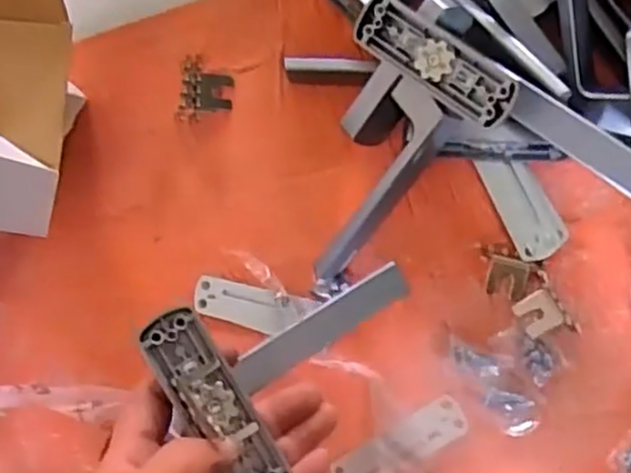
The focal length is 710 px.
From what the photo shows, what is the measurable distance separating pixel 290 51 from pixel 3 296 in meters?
0.271

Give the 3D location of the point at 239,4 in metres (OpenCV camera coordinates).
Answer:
(-0.051, -0.156, 0.477)

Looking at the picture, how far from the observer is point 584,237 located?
1.489ft

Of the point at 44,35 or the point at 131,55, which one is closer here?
the point at 44,35

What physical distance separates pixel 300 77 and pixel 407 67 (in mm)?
92

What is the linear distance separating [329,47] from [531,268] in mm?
193

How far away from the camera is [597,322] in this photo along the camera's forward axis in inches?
17.73

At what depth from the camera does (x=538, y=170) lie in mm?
455

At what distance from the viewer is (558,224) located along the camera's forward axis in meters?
0.451

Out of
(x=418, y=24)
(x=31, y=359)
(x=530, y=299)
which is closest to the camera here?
(x=418, y=24)

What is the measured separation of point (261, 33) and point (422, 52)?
131 mm

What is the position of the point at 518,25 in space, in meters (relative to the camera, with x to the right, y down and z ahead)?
(0.120, -0.125, 0.425)

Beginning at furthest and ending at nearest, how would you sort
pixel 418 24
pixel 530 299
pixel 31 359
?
pixel 31 359 > pixel 530 299 > pixel 418 24

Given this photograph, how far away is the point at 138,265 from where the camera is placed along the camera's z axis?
497mm

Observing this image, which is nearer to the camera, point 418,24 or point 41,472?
point 418,24

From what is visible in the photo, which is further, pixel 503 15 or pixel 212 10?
pixel 212 10

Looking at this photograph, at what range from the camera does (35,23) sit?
41.5 centimetres

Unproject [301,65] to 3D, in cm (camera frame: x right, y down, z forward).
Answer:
(-0.9, -11.1, 46.0)

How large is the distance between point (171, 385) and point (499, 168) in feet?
0.810

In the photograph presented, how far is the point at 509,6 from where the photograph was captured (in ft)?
1.403

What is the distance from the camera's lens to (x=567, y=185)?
1.490ft

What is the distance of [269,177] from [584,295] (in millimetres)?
215

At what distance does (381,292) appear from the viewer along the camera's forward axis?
0.408 metres
